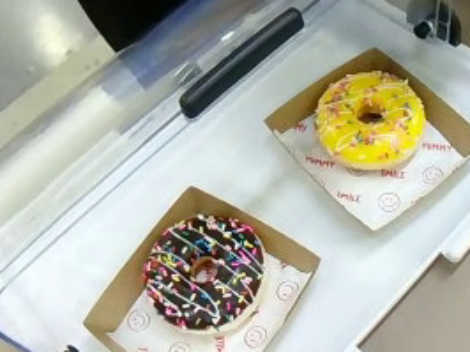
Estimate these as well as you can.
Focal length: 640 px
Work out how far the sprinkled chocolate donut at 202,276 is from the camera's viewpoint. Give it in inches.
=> 18 in or so.
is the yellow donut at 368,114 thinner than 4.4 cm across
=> No
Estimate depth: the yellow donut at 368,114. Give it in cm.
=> Around 55 cm.
